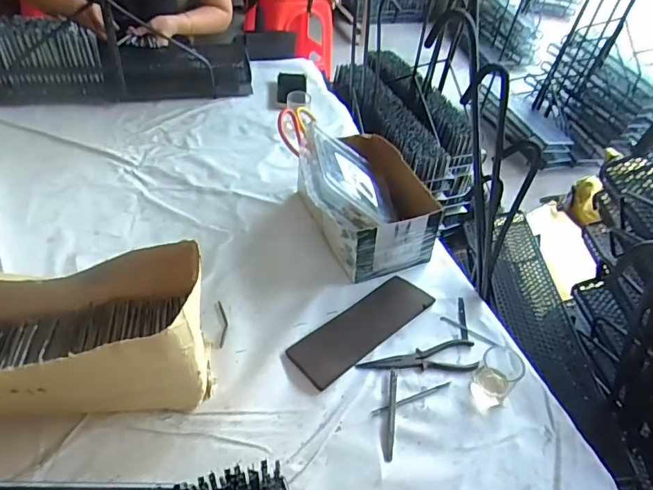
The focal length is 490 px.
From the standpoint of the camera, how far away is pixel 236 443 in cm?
62.5

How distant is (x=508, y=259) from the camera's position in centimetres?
114.5

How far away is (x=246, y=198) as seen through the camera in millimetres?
1001

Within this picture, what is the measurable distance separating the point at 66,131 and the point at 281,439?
86.1 cm

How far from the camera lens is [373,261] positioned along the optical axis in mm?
839

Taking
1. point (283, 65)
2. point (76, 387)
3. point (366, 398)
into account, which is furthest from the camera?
point (283, 65)

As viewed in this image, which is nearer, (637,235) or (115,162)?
(637,235)

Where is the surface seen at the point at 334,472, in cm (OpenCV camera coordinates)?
(1.0, 28.7, 61.4)

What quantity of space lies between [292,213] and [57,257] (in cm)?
42.9

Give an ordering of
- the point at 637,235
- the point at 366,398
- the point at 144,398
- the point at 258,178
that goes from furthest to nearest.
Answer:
the point at 258,178 → the point at 637,235 → the point at 366,398 → the point at 144,398

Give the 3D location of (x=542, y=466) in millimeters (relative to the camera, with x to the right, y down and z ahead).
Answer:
(286, 293, 640)

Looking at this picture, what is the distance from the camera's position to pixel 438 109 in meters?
1.55

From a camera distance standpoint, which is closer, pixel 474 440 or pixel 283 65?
pixel 474 440

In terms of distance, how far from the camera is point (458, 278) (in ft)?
2.95

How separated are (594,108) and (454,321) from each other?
7.171 ft

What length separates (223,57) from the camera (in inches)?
50.60

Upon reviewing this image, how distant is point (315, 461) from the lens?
62.4 cm

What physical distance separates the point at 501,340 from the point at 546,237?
1.25 m

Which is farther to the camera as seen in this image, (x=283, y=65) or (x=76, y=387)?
(x=283, y=65)

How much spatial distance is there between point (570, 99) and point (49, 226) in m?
2.54

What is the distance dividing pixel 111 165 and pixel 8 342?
1.527ft

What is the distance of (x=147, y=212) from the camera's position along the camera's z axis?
37.61 inches

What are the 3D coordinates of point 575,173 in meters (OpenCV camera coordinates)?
(1.206, -0.347, 2.357)
